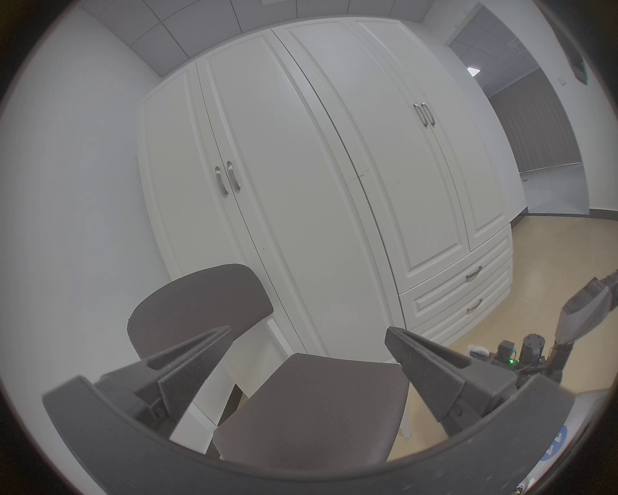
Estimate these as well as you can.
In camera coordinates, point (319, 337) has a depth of 23in.
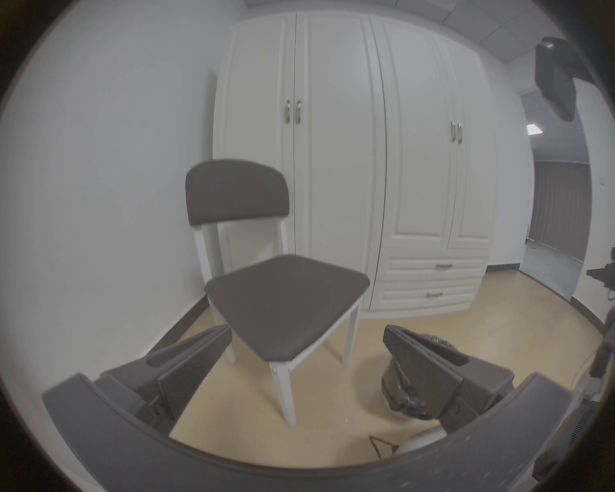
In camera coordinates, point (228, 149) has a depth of 26in.
